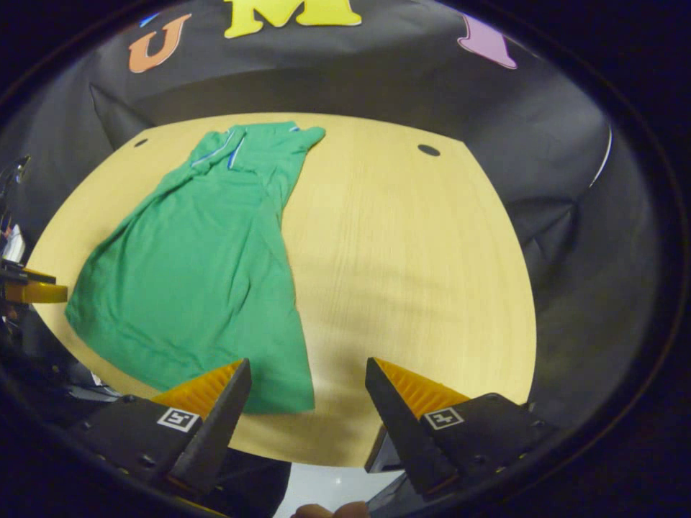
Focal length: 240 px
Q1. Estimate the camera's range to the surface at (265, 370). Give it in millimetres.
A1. 183

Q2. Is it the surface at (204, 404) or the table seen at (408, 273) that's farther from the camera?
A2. table seen at (408, 273)

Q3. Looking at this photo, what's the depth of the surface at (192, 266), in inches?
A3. 8.9

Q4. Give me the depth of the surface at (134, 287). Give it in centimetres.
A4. 19.4

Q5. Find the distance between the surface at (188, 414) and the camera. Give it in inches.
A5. 2.1

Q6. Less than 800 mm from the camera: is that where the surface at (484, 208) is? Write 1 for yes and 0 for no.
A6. 1

